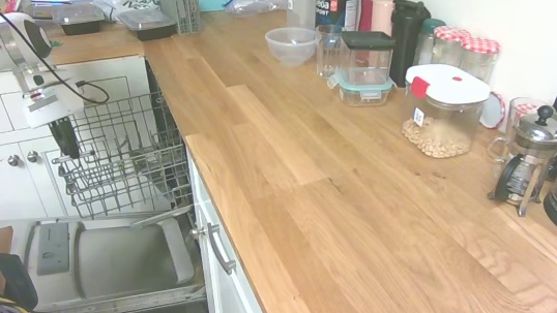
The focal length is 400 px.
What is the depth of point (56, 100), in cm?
91.9
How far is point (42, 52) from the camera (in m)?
0.88
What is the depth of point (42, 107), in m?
0.96
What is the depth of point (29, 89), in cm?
91.9
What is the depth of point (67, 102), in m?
0.91
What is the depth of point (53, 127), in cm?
97.3
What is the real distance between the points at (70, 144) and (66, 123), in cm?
5.1
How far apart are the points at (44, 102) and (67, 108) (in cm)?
9.5
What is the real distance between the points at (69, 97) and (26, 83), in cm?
10.6
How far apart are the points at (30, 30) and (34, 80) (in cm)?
12.0
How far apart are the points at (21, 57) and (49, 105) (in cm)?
13.5
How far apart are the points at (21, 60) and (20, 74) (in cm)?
8.1
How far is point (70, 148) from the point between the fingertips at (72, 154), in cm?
2.1
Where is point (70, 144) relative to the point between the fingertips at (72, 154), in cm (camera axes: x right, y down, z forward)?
0.2, -2.6, -1.2
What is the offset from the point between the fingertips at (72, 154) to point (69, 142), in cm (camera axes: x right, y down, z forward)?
0.1, -3.1, -1.4
